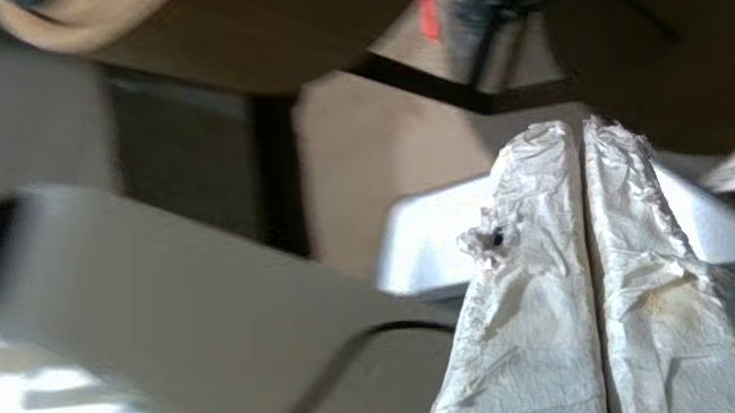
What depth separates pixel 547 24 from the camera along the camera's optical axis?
3.033 ft

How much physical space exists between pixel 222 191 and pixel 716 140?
2.198ft

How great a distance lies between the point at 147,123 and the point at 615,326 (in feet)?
3.26

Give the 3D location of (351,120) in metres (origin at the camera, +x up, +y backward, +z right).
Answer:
(0.138, -1.182, -0.021)

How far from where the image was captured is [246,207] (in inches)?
43.37

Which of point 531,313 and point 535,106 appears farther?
point 535,106

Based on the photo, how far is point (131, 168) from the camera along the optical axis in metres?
0.99

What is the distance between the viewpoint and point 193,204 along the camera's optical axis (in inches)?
41.25

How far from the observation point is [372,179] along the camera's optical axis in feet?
3.77

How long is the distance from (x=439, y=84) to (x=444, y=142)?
0.668ft

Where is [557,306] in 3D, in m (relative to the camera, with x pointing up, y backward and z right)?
(-0.012, -0.087, 0.023)

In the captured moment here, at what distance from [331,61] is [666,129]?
1.595 ft

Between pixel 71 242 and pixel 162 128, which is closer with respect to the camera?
pixel 71 242

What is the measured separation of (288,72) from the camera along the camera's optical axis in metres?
0.50

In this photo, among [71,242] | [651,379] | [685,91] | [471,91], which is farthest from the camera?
[471,91]

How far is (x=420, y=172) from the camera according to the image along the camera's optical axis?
1080 mm

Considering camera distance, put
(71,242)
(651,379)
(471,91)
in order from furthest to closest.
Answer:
(471,91) → (71,242) → (651,379)

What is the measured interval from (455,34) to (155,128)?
42.3cm

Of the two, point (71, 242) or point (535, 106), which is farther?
point (535, 106)

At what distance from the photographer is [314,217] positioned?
1251 millimetres

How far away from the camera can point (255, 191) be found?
1128 millimetres

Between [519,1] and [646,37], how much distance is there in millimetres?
188

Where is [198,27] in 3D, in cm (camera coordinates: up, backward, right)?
(10.3, -44.1, -9.4)
